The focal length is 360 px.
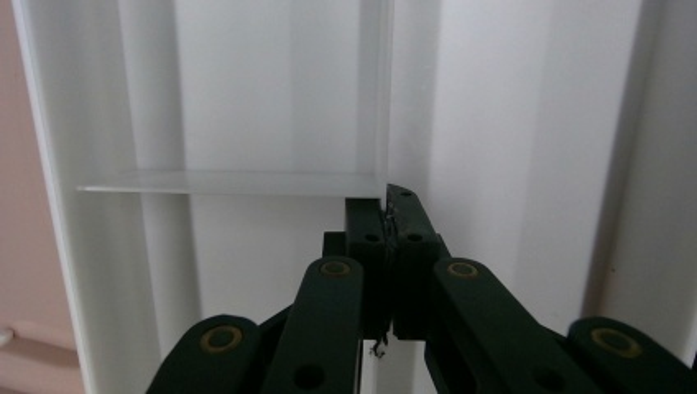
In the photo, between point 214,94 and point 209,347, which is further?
point 214,94

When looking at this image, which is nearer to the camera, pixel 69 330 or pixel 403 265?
pixel 403 265

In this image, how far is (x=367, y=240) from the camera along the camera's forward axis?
0.08 m

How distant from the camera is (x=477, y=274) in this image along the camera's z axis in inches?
2.79

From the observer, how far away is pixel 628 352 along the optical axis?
0.177 ft

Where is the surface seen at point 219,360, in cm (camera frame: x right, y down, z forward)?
(-1.9, 2.4, 5.2)

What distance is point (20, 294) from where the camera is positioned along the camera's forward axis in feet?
0.51

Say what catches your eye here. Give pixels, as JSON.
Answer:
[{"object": "thin white divider", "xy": [230, 183]}]

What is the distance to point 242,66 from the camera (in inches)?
5.41

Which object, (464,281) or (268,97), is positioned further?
(268,97)

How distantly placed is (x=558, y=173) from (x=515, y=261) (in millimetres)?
34

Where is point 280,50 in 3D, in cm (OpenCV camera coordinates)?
(-2.6, -5.6, 13.4)

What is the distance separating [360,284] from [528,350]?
0.096 feet

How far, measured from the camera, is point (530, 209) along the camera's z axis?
0.12 m

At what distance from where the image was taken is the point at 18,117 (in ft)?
0.45

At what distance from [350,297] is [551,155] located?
0.295ft

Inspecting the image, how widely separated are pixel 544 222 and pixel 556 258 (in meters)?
0.01

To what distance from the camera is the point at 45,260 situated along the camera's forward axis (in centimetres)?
14.9
